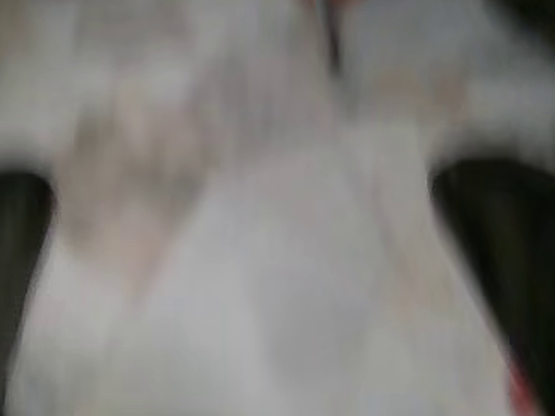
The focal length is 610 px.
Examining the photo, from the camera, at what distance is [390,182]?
926 millimetres

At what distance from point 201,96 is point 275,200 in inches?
9.98

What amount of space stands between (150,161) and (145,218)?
10.8cm

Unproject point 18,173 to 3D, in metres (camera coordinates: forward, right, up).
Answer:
(0.092, -0.041, 0.005)

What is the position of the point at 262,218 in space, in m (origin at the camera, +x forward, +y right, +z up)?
(0.902, -0.024, -0.015)

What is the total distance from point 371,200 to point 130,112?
43.5 centimetres

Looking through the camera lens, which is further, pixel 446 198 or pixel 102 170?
pixel 102 170

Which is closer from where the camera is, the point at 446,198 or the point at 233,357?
the point at 446,198

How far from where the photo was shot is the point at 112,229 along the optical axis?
2.951ft

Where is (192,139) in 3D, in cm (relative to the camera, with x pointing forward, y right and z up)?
(98.7, -14.0, 11.2)

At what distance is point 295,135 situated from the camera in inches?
38.62

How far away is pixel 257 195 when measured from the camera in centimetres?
92.2

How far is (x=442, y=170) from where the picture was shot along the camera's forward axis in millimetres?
105

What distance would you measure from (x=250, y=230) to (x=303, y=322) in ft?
0.512

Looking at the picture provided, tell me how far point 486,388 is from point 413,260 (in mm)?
182

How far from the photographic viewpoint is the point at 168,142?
3.230 feet

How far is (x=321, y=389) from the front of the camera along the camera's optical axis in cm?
78.5

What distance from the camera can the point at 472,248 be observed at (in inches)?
3.73

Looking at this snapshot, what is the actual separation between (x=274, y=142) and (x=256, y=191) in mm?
97

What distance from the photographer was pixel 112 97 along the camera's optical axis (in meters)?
1.047
